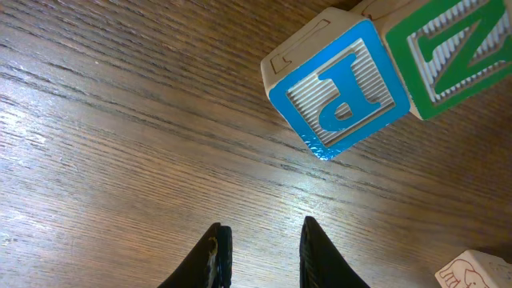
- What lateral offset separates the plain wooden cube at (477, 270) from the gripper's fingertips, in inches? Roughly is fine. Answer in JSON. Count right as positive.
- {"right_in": 5}
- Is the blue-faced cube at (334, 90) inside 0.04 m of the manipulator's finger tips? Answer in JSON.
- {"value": false}
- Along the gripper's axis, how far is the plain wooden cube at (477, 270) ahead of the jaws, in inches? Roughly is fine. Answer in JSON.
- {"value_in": 1}
